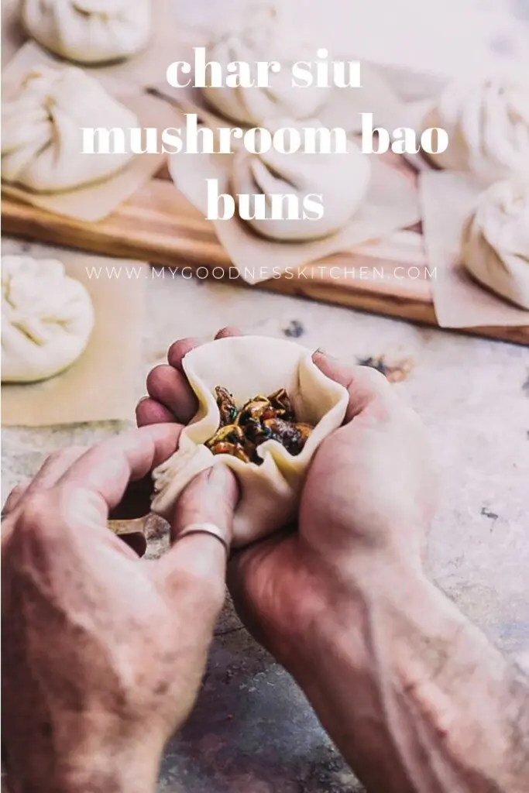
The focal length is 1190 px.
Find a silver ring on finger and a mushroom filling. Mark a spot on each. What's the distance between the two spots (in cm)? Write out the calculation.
Silver ring on finger: at (206, 530), depth ≈ 48.9 cm
Mushroom filling: at (256, 426), depth ≈ 52.0 cm
Offset across the image ≈ 4.7 cm
Depth offset = 52.0 - 48.9 = 3.1 cm
Total distance = √(offset across the image² + depth offset²) = √(4.7² + 3.1²) = 5.6 cm
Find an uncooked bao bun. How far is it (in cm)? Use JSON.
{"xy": [278, 463], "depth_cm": 51.0}
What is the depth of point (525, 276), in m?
0.66
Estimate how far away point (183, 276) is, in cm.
68.4
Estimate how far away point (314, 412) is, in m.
0.54
